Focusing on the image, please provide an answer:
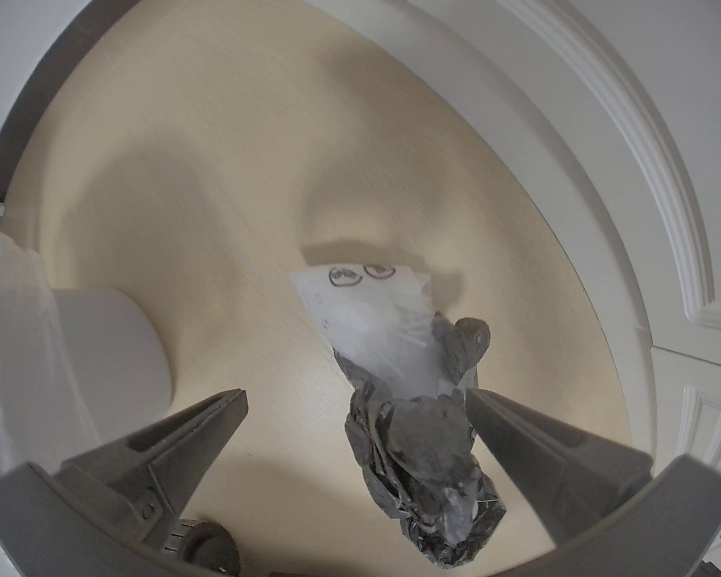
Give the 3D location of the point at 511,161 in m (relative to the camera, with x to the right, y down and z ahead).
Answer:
(0.150, -0.123, 0.194)

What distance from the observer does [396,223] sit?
210 millimetres

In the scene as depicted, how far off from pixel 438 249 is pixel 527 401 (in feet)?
0.700

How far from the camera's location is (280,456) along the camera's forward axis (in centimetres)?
22.1

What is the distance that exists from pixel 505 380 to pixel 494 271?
120 mm

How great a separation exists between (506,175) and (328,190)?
0.185 meters

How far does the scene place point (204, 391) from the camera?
21.2 centimetres

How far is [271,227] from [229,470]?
11.21 inches

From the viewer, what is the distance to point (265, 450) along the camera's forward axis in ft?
0.720

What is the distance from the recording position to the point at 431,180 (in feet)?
0.684

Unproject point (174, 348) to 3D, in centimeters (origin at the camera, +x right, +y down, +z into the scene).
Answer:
(-19.7, 6.6, 20.8)

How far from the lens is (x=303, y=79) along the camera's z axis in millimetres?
193

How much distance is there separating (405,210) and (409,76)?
0.156 m

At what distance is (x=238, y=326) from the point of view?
210 mm

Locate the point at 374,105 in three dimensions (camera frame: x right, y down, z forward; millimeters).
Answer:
(16, -183, 199)

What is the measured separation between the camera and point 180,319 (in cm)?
20.6

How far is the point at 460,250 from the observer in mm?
215

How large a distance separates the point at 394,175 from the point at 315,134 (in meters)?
0.087

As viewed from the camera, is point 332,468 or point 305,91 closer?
point 305,91
